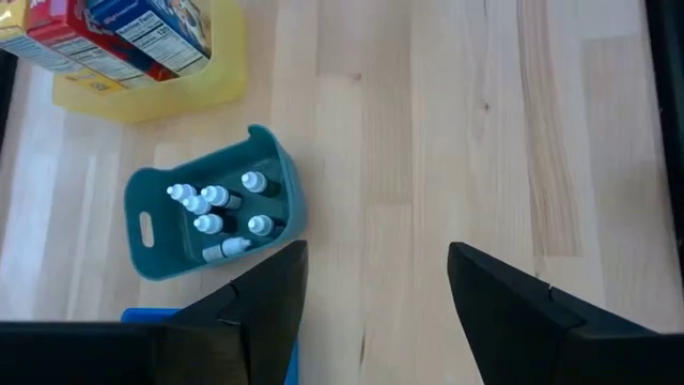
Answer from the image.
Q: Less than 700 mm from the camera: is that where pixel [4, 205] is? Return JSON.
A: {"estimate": true}
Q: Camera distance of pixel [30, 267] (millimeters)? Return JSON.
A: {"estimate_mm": 400}
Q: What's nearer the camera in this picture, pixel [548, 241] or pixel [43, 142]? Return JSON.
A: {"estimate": "pixel [548, 241]"}
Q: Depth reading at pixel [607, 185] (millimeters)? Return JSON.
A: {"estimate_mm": 268}
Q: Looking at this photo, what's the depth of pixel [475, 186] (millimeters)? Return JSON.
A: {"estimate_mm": 292}
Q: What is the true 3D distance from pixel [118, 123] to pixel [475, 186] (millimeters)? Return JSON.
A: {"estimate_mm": 399}
